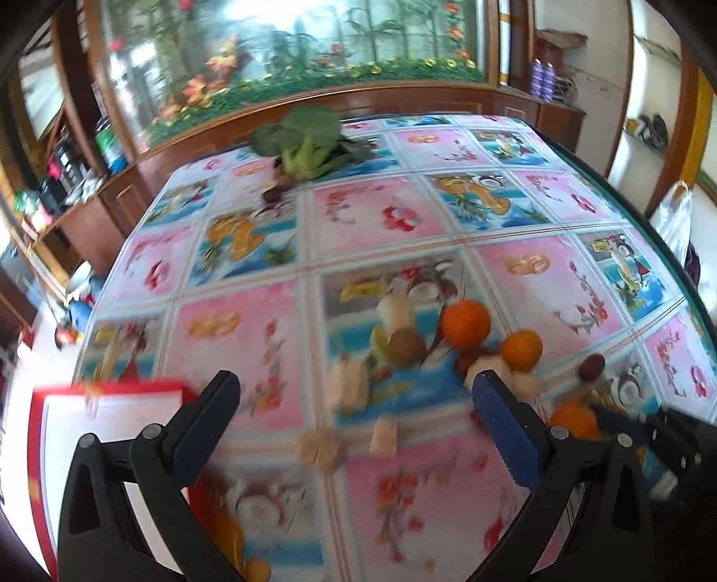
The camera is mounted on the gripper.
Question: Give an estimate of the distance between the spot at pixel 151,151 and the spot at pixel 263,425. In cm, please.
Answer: ~130.7 cm

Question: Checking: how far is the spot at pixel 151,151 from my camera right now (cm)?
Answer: It's 84.5 cm away.

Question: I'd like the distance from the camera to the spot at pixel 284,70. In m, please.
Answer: Close to 0.826 m.

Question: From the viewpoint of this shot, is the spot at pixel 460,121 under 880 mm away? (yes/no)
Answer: Yes

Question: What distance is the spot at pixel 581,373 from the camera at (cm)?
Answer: Maybe 14.0 cm.

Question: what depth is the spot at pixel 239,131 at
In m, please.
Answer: About 0.909 m from the camera.

